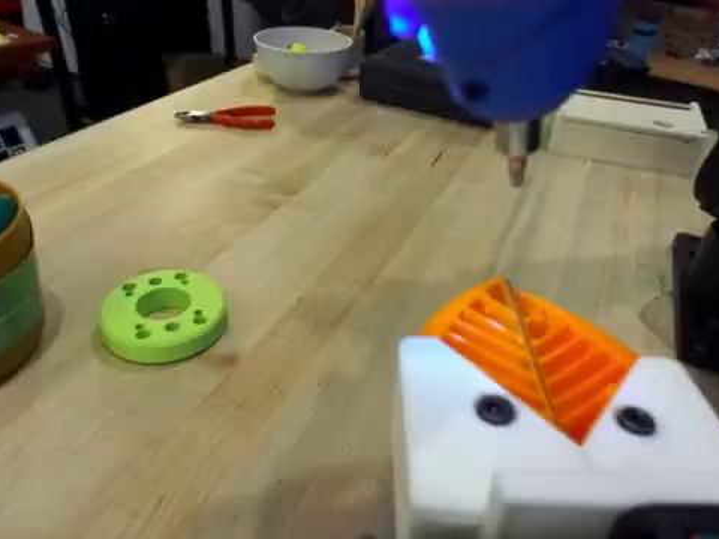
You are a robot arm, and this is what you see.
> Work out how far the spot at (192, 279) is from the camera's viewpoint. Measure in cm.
around 42.7 cm
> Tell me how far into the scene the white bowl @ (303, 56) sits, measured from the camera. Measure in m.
around 0.794 m
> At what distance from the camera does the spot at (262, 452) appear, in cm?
around 32.7 cm
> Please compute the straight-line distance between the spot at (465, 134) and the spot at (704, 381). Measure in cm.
around 46.7 cm
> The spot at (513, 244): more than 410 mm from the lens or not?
yep
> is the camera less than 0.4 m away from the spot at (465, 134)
nope
